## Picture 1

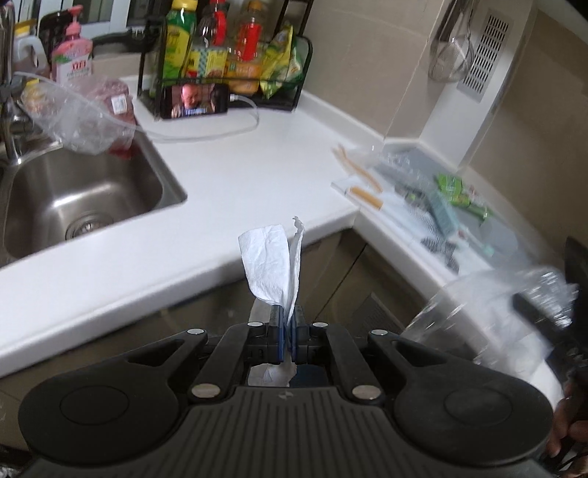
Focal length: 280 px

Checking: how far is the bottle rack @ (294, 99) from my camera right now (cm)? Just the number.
70.5
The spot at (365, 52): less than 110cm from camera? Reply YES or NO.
YES
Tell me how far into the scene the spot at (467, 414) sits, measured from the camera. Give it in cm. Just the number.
4.2
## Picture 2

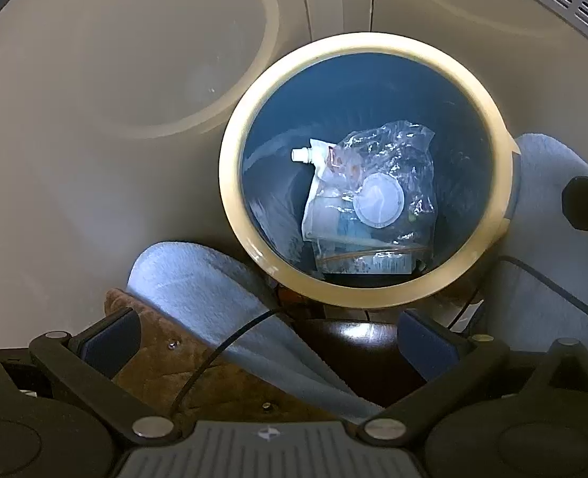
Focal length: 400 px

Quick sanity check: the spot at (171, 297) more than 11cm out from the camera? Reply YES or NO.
YES
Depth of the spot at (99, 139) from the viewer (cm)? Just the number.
26.0
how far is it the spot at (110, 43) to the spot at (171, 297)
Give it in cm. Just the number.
17.7
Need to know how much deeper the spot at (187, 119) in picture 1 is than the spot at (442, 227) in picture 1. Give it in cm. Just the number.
7.1
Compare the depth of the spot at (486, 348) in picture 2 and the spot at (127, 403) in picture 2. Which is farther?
spot at (486, 348) in picture 2
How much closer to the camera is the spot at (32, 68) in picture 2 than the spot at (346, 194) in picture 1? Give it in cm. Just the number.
28.2
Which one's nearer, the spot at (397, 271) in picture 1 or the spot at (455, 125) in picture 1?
spot at (397, 271) in picture 1
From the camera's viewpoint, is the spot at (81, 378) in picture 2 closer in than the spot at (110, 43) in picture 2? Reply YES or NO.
YES
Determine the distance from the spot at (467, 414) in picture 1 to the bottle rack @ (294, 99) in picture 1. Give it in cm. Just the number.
80.5
